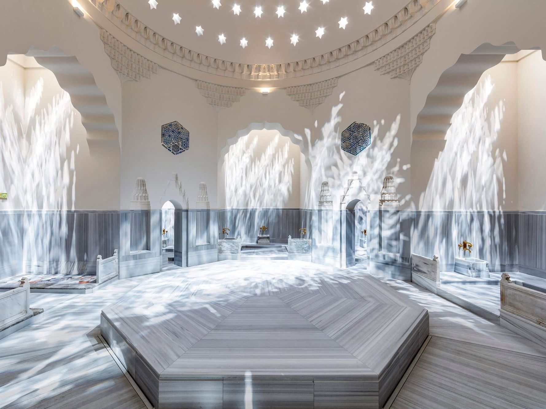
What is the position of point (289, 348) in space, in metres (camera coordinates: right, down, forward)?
(0.18, 1.54, 3.08)

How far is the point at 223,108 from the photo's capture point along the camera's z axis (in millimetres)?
8367

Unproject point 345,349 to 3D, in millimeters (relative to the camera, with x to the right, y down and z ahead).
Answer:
(764, 1532, 3045)

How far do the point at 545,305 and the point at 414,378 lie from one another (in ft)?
6.64

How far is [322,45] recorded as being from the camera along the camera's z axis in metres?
7.89

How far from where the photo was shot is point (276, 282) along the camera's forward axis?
19.5 ft

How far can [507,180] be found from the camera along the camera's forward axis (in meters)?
6.56

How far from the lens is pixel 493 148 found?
655 cm

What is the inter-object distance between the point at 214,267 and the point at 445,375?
5.53 metres

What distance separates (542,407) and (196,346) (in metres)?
3.27

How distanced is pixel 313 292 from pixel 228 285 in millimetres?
1648

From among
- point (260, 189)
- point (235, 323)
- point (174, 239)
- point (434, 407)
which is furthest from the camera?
point (260, 189)

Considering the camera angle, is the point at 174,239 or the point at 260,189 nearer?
the point at 174,239

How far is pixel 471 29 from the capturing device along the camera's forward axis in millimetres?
4656

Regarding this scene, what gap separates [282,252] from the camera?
976 cm

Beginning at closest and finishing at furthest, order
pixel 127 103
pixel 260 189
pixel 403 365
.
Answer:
pixel 403 365 → pixel 127 103 → pixel 260 189

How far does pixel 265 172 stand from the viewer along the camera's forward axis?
11.2 m

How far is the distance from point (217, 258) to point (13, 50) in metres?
6.03

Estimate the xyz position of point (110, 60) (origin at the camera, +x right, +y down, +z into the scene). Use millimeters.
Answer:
(-3338, -2974, 5949)

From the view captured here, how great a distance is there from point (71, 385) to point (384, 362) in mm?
3064

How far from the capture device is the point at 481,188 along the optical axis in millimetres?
6590

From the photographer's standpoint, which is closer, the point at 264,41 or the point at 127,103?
the point at 127,103

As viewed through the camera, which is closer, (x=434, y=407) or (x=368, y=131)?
(x=434, y=407)
